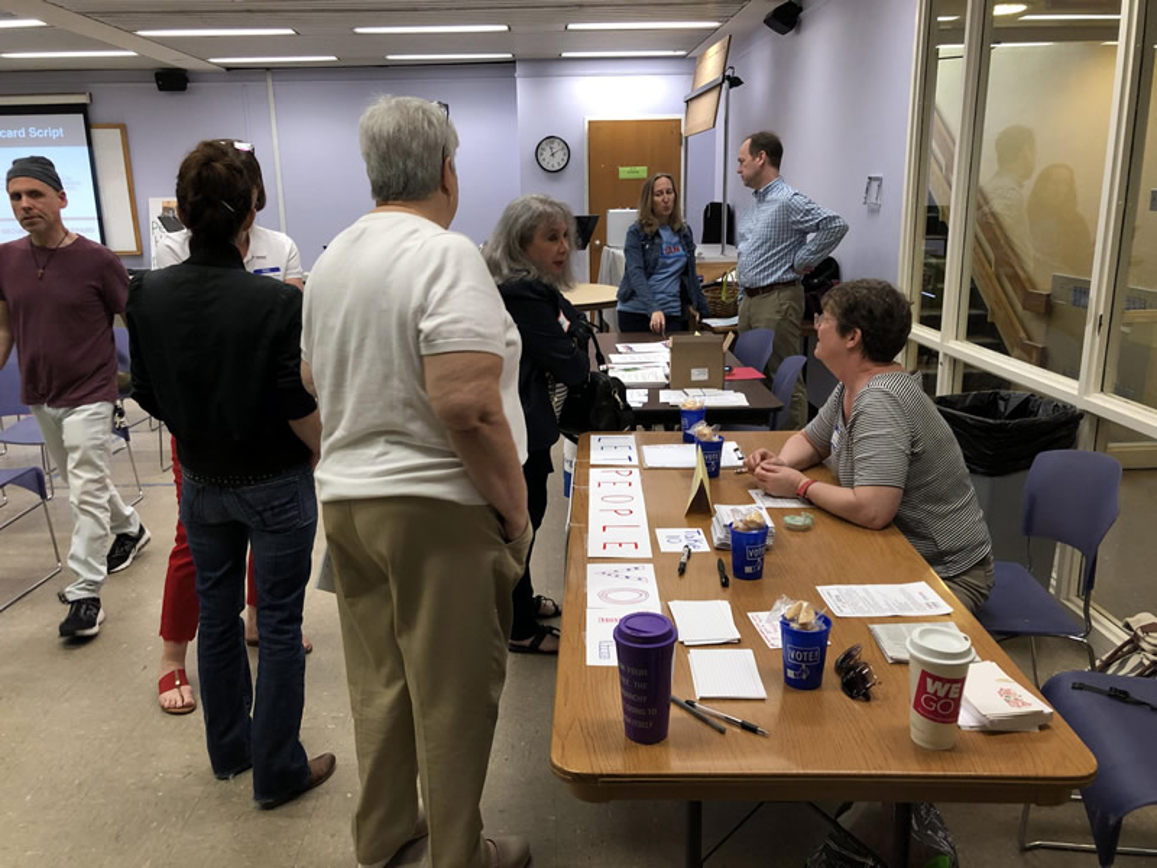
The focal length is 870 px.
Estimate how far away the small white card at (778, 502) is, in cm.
219.9
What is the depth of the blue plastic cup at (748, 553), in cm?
174.4
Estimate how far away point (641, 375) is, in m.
3.607
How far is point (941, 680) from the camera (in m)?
1.211
